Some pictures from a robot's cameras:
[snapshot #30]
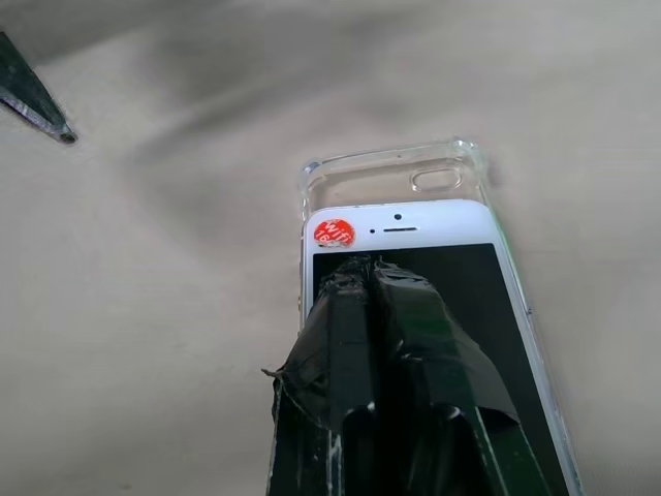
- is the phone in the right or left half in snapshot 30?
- Right
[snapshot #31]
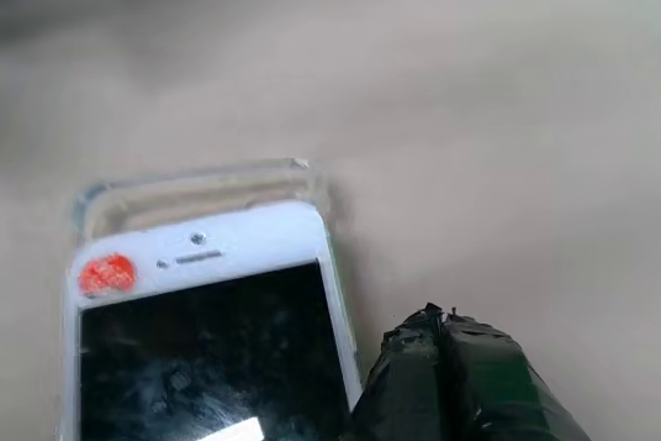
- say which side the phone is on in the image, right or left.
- Left
